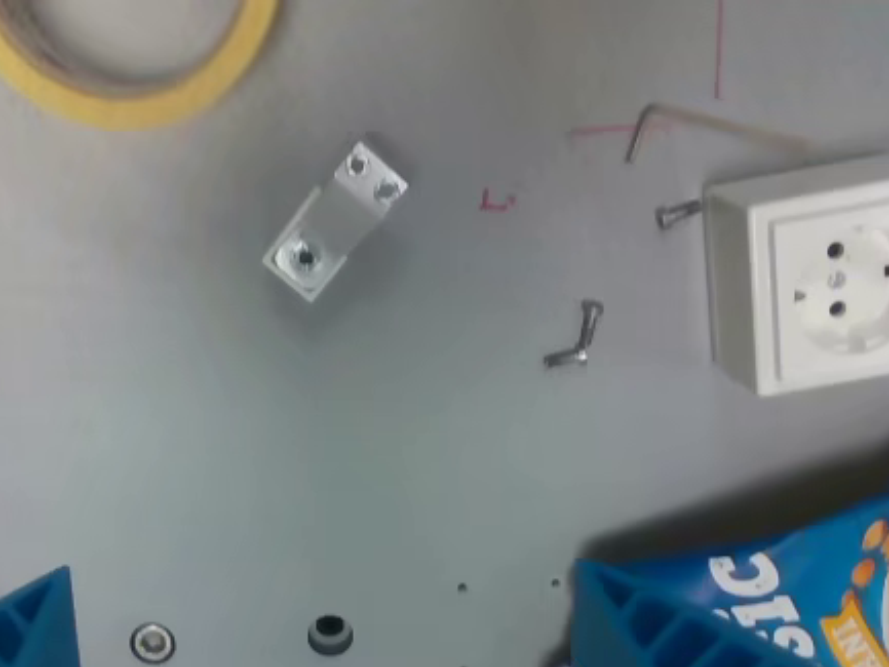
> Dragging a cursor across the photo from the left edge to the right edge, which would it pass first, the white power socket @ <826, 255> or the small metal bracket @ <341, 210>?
the small metal bracket
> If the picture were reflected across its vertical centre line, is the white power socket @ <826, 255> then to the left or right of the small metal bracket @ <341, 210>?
left
